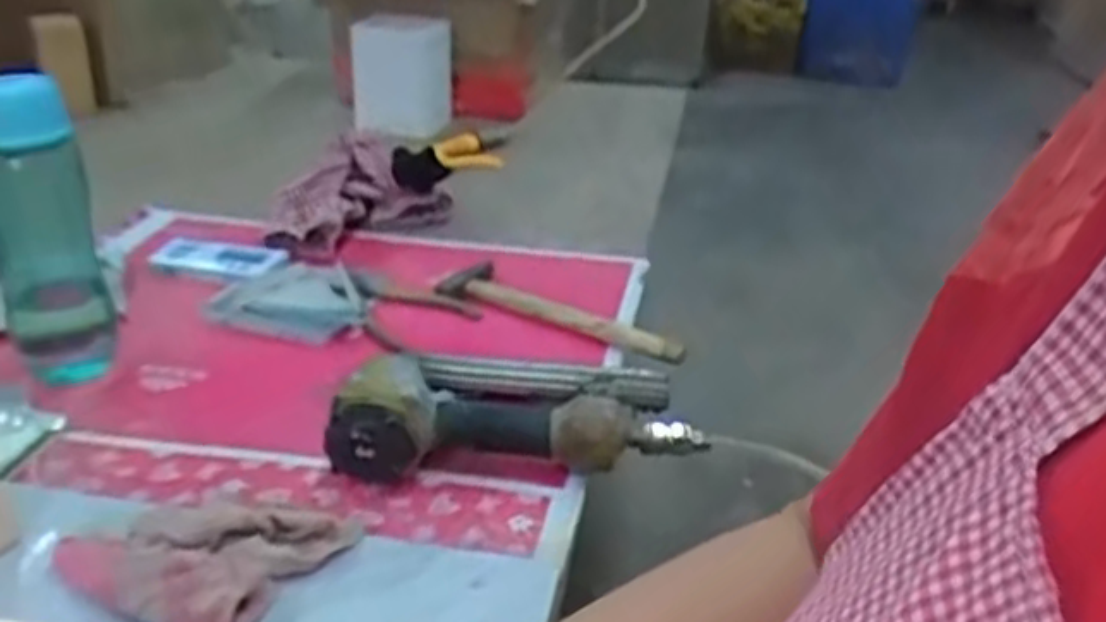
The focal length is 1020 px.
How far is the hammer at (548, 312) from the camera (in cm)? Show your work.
Edge pixels: (439, 279), (686, 355)
Real size parallel to the image plane ≈ 23.1 cm
Apparent size = √((686 - 439)² + (355 - 279)²) = 258 px
Depth = focal length · real size / apparent size = 1020 · 23.1 / 258 = 91.3 cm
